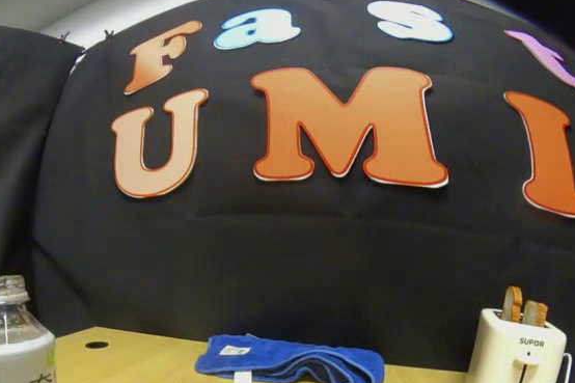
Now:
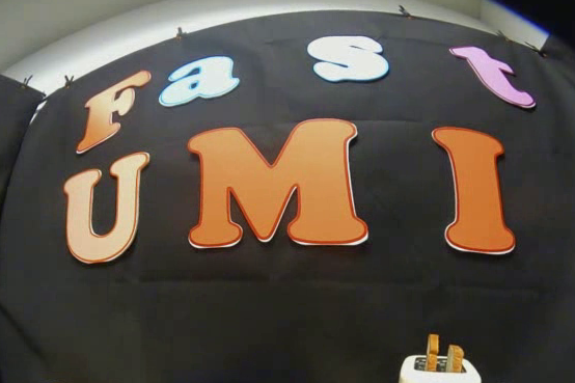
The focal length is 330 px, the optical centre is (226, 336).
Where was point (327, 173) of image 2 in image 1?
[403, 117]
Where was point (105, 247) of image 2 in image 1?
[158, 181]
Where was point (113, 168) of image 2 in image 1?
[167, 105]
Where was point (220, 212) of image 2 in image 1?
[289, 145]
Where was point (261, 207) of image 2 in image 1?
[334, 142]
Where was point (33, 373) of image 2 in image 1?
[74, 314]
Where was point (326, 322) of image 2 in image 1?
[402, 266]
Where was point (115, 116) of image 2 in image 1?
[166, 59]
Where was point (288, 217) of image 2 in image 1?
[363, 154]
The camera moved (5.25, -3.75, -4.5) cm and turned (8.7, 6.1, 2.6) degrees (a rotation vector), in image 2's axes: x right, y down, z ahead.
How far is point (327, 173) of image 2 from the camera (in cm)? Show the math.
In image 1: (403, 117)
Lens distortion: too large to triangulate
Depth by eye: about 48.7 cm
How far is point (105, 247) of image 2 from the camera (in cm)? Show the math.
In image 1: (158, 181)
Lens distortion: too large to triangulate
Depth by eye: about 69.7 cm
